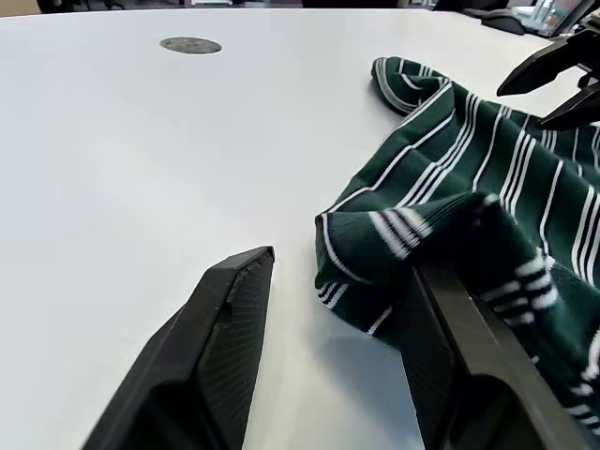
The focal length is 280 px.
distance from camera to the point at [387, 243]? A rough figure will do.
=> ~3 inches
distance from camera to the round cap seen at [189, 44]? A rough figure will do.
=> ~12 inches
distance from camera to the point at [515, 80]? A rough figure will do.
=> ~9 inches
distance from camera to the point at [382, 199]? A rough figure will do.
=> ~6 inches
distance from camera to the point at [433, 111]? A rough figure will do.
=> ~8 inches
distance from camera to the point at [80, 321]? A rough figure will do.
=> ~4 inches
